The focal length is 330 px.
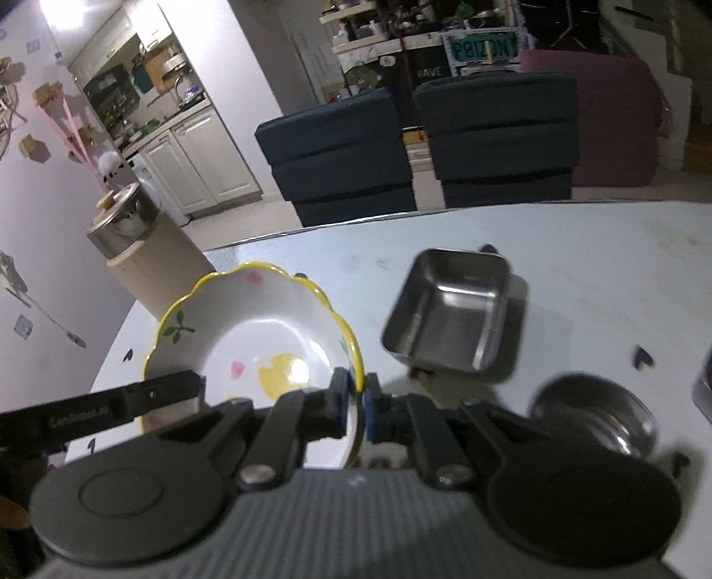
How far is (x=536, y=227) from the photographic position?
0.379 metres

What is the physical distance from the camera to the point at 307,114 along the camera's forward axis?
2.366 ft

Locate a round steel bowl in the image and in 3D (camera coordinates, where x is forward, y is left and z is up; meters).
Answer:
(596,414), at (0.211, -0.202, -0.092)

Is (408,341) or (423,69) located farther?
(423,69)

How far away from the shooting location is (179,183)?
8.019 feet

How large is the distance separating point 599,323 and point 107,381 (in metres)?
0.756

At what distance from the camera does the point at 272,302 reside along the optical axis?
7.18 inches

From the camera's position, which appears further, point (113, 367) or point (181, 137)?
point (181, 137)

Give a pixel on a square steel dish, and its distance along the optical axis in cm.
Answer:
(450,312), 34.7 cm

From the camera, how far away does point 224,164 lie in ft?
7.346

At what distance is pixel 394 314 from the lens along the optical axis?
12.31 inches

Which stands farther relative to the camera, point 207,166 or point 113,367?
point 207,166

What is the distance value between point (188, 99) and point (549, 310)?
2521mm

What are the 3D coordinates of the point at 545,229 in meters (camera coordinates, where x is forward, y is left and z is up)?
(0.372, -0.248, 0.096)

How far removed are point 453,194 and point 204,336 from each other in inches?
30.12

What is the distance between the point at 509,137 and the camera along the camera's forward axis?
63.7 cm

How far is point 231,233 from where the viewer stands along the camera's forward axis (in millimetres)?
2314

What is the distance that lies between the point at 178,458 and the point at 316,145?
2.791 feet

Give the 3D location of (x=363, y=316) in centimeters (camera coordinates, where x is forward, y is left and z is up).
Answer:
(38.7, -1.2, -1.4)
